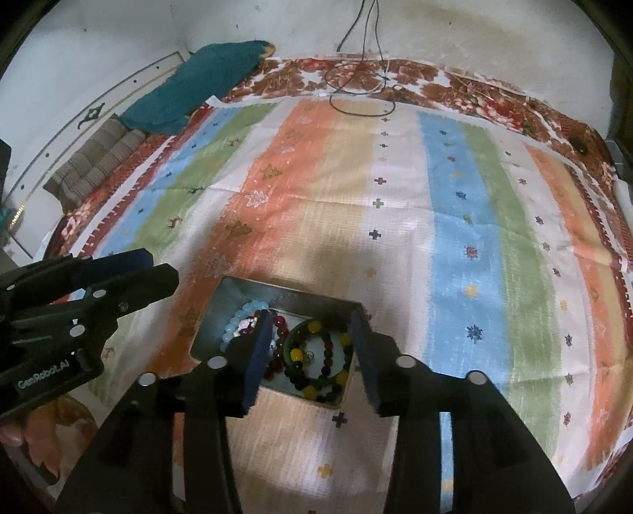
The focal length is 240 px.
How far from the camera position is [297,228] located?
13.17 inches

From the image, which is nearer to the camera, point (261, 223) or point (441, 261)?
point (441, 261)

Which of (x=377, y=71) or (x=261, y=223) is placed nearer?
(x=261, y=223)

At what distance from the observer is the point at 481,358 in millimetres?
210

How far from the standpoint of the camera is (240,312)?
260mm

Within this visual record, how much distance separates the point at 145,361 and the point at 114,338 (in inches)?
3.32

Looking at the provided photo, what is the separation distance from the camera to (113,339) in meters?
0.248

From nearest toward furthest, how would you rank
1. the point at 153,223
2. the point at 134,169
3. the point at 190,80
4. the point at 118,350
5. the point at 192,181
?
the point at 118,350
the point at 153,223
the point at 192,181
the point at 134,169
the point at 190,80

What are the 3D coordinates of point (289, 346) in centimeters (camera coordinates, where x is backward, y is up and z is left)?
(-23.3, -8.9, 2.7)

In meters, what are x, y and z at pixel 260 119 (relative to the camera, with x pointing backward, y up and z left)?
(-0.535, 0.352, 0.139)

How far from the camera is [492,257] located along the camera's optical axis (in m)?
0.276

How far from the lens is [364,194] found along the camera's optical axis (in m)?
0.358

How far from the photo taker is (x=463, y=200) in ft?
1.099

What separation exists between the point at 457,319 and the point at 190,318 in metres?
0.315

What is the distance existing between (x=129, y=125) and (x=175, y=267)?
0.731 meters

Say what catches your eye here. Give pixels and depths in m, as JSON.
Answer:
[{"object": "tray", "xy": [222, 312], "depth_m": 0.234}]

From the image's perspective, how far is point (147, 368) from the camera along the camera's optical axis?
0.735ft

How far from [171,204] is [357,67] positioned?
2.538ft
